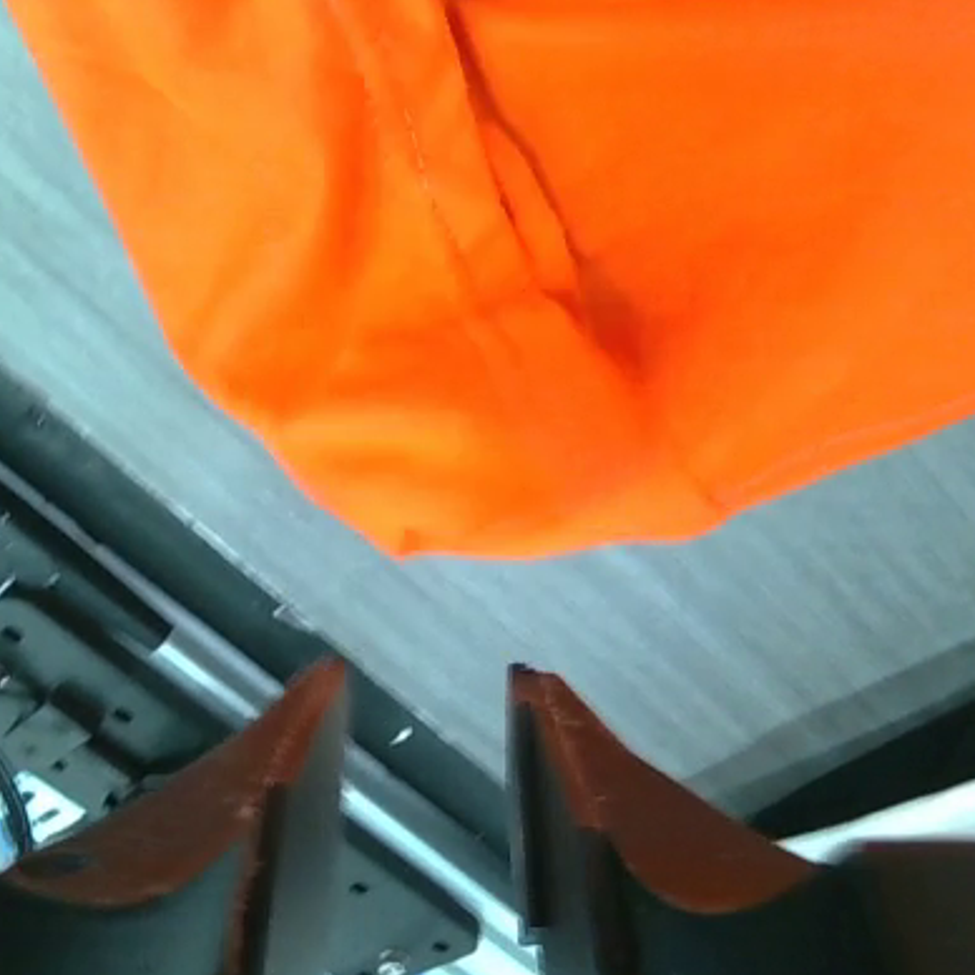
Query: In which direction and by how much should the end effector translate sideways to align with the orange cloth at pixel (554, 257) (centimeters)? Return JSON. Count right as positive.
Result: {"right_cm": 2.3}
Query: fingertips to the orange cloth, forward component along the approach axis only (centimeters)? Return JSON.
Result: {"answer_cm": 8.8}
